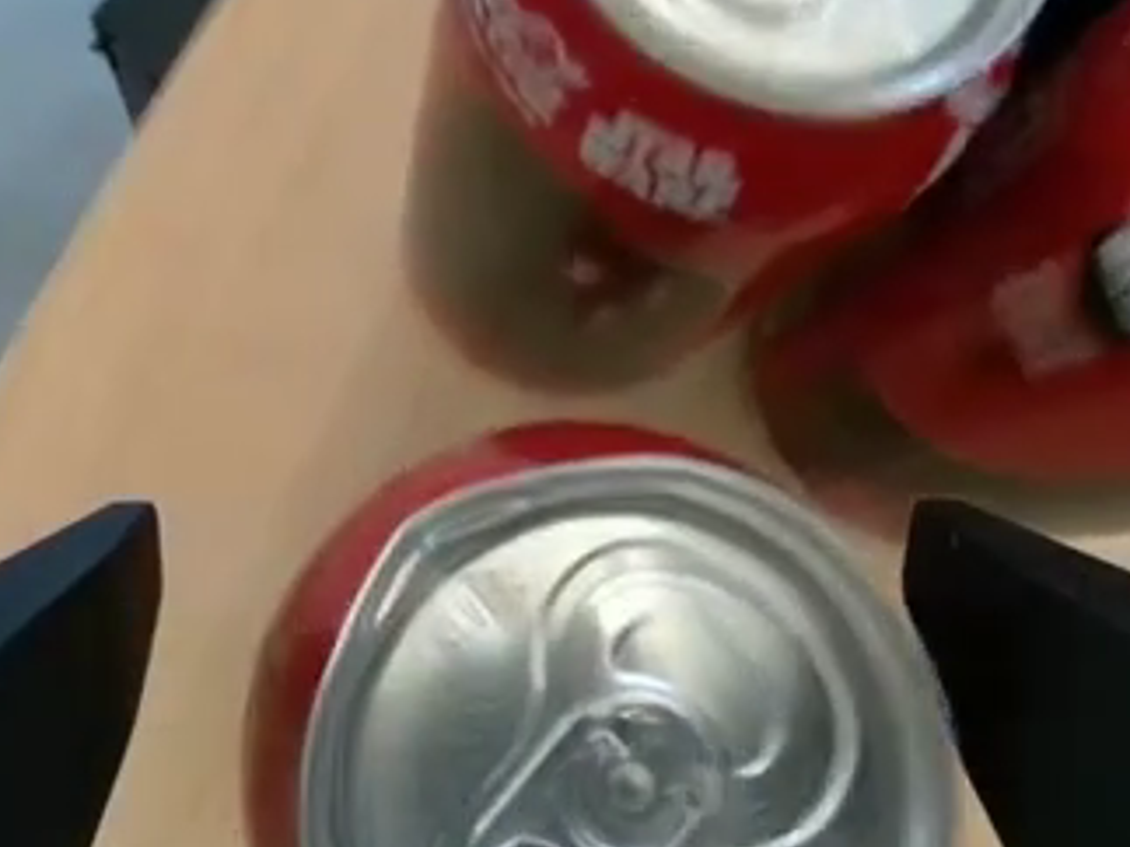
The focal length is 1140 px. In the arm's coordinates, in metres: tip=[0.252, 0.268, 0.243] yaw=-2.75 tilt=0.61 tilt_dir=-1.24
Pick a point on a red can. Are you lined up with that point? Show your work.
Red can: pixel (599, 726)
Going straight down, the gripper lands at: (520, 548)
Error right in the image: about 0.005 m
Error up in the image: about -0.015 m
Image right, in the arm's axes = (cos(yaw), sin(yaw)) = (cos(-2.75), sin(-2.75)) = (-0.924, -0.382)
Image up, in the arm's axes = (-sin(yaw), cos(yaw)) = (0.382, -0.924)
Move = error right * image right + error up * image up = 0.005 * (-0.924, -0.382) + (-0.015) * (0.382, -0.924) = (-0.010, 0.012) m
New position = tip + move = (0.252, 0.268) + (-0.010, 0.012) = (0.242, 0.280) m
Length of the move = sqrt((-0.010)^2 + 0.012^2) = 0.016 m
Lined up (within 0.02 m)? 0.016 < 0.02, so yes
